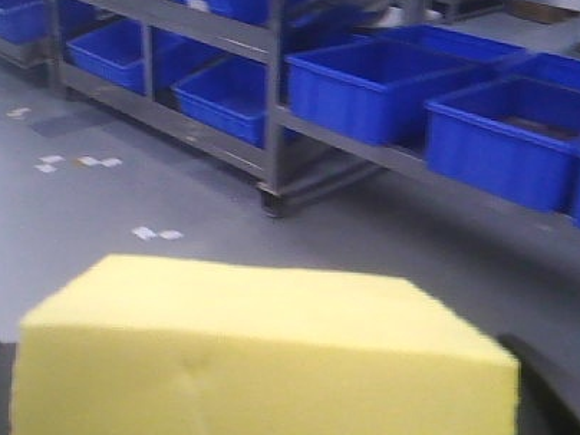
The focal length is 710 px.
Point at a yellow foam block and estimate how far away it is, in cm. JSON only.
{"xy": [257, 418], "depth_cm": 8.2}
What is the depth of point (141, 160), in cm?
257.5
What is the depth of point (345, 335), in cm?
8.3
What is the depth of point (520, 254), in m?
2.039
